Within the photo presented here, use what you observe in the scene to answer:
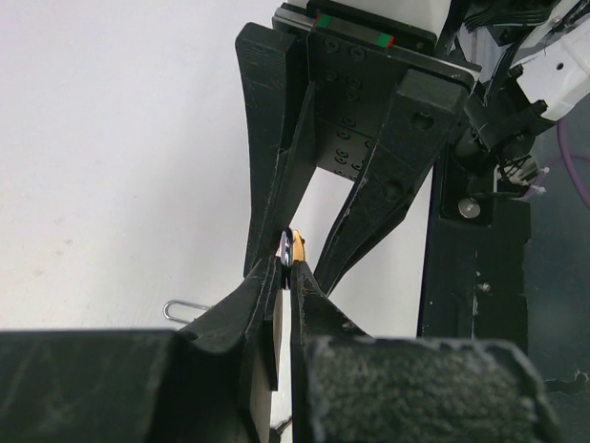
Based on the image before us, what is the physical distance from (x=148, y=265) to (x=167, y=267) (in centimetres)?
2.3

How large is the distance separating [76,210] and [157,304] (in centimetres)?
16.0

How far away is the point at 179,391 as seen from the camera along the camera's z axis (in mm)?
37

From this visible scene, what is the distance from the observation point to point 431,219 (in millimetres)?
499

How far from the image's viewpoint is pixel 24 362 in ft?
0.108

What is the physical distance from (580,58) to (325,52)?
345 mm

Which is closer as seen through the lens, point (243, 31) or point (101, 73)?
point (243, 31)

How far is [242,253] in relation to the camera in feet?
1.525

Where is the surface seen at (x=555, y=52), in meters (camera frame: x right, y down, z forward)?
(0.257, -0.167, 0.362)

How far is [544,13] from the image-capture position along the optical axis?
0.190 m

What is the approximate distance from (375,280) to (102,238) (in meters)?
0.342

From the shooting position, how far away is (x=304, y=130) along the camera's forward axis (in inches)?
6.32

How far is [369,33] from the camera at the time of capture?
0.131m

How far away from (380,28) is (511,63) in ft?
1.077

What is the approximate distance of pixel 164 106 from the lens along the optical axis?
1.728ft

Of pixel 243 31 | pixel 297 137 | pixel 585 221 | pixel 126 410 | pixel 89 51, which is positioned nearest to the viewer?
pixel 126 410

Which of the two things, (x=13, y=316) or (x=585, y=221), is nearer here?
(x=13, y=316)

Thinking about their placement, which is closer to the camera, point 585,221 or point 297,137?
point 297,137

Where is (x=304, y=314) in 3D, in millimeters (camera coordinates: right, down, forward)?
(2, 22, 88)

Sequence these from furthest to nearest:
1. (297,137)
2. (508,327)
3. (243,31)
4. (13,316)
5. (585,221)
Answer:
(585,221)
(508,327)
(13,316)
(297,137)
(243,31)

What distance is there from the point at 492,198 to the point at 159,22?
1.831 feet

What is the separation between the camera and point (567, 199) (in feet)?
1.722

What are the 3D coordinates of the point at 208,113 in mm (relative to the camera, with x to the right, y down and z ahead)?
(-122, -153, 528)
